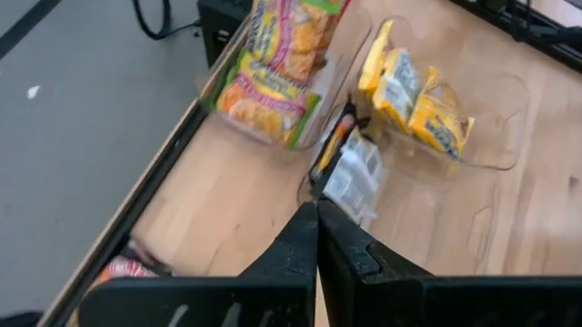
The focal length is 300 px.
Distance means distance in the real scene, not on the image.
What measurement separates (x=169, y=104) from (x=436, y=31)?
1103 mm

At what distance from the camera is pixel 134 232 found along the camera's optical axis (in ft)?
1.295

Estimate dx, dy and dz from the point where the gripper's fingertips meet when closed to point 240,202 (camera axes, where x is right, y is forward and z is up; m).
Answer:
(-0.087, 0.321, -0.033)

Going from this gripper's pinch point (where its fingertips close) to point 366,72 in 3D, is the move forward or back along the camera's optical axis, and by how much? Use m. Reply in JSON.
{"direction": "forward", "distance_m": 0.289}

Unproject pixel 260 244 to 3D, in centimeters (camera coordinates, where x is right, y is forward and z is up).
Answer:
(-4.7, 41.9, -11.2)

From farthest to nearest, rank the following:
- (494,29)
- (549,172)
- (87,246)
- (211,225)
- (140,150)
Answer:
(140,150) > (87,246) > (494,29) > (549,172) > (211,225)

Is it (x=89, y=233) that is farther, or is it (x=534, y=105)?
(x=89, y=233)

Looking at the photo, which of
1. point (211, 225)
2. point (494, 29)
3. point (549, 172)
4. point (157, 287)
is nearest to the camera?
point (157, 287)

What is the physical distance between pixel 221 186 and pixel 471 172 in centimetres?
42.5

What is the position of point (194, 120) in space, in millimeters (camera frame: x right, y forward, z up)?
(-147, 436, 68)

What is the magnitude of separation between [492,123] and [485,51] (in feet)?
0.531

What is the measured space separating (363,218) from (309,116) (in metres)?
0.180

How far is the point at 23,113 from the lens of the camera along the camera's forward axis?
119.9 cm

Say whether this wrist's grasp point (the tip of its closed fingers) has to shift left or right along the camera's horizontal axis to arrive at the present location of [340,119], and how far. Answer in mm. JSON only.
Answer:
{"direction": "right", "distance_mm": 48}

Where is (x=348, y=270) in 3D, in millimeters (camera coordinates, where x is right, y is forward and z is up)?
(12, 66, -23)

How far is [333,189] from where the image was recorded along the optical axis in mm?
343

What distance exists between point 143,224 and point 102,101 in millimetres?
1123

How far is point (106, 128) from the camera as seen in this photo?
4.045ft

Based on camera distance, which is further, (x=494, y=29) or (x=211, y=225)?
(x=494, y=29)

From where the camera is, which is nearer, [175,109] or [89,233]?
[89,233]

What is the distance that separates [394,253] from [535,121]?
68.2cm

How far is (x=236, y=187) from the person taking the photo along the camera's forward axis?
0.435 m

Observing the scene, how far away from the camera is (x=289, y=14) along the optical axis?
16.19 inches

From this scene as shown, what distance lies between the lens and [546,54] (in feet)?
2.019

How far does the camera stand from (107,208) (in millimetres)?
1147

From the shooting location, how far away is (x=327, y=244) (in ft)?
0.277

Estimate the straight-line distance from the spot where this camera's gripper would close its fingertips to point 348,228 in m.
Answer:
0.030
